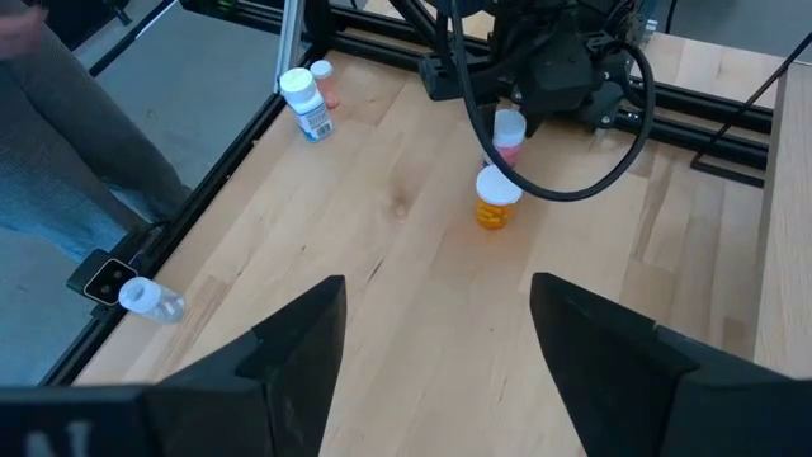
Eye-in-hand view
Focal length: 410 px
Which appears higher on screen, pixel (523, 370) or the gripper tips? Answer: the gripper tips
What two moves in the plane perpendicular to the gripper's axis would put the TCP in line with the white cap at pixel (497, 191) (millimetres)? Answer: 81 to the right, then 54 down
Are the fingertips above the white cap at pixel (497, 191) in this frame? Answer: no
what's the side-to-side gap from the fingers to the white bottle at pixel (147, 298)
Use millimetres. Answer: 257 to the left
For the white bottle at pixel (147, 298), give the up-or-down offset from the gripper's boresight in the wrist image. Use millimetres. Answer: 147 down
